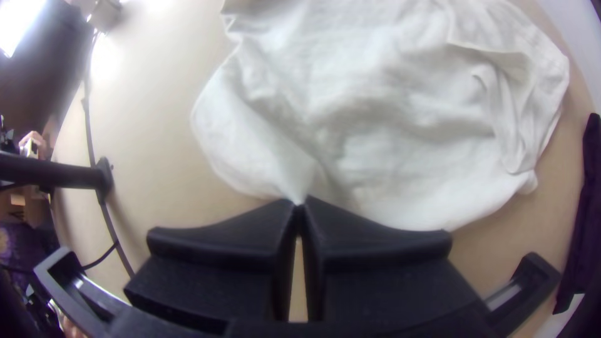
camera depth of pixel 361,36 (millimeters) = 147
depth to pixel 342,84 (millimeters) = 129
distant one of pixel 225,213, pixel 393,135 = pixel 225,213
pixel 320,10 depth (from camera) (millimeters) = 161
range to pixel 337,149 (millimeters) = 130
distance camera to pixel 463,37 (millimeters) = 125
